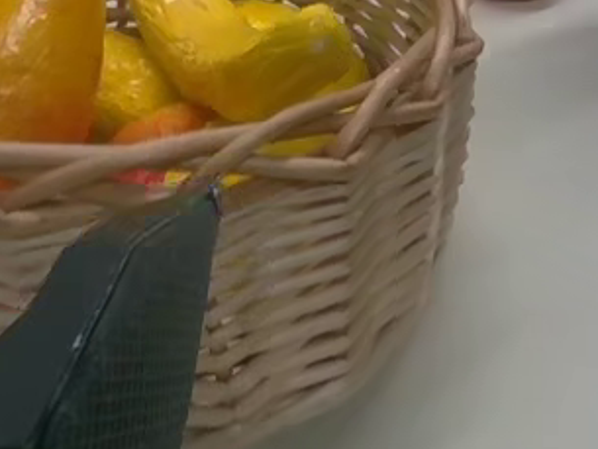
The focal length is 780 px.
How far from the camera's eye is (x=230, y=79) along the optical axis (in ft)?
0.738

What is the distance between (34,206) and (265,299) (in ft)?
0.177

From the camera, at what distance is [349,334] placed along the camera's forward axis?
0.665 ft

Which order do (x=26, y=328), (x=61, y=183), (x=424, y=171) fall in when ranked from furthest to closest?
1. (x=424, y=171)
2. (x=61, y=183)
3. (x=26, y=328)

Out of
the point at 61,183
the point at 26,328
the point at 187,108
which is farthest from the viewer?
the point at 187,108

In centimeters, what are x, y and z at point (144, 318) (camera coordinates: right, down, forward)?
(-1.5, 0.9, 7.7)

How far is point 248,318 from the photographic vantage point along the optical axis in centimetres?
18.1

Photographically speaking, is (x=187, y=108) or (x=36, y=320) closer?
(x=36, y=320)

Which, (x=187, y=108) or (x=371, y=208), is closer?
(x=371, y=208)

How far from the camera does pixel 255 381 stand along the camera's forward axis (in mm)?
193

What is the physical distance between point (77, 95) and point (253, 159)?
8.9cm

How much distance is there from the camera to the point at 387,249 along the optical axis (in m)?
0.197

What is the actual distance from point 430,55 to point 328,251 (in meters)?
0.053

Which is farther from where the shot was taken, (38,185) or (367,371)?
(367,371)

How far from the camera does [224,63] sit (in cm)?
23.0

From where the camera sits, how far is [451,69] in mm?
189

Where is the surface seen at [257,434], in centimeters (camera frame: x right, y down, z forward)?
(-1.0, 5.4, 20.7)

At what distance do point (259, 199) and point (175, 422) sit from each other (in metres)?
0.078

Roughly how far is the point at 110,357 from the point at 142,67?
0.719 ft

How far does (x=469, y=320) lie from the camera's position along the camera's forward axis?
0.819 ft

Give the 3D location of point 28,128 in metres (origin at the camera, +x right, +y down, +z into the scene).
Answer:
(-0.071, -0.026, 0.212)

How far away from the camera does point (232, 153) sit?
0.485ft

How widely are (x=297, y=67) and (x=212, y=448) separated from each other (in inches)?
4.02
